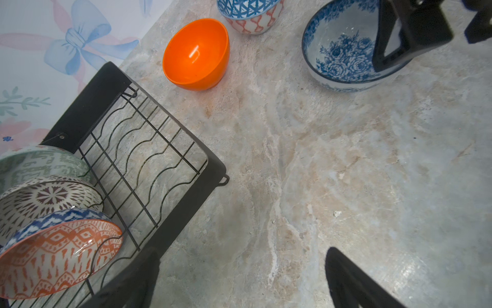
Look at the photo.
The dish rack near (157, 172) stays where it is. Does the grey-green patterned bowl near (47, 161) need to be moved left or right to reach it?
Right.
is the robot hand on the right or left of the plain orange bowl near (195, 60) in this shot?
Right.
Image-space vertical direction of the blue-and-white floral bowl near (340, 32) relative to the dish rack near (157, 172): up or down?
Up.
In this wrist photo, which way must the blue-and-white floral bowl near (340, 32) be shifted sideways to sit at the horizontal centre?
Left.
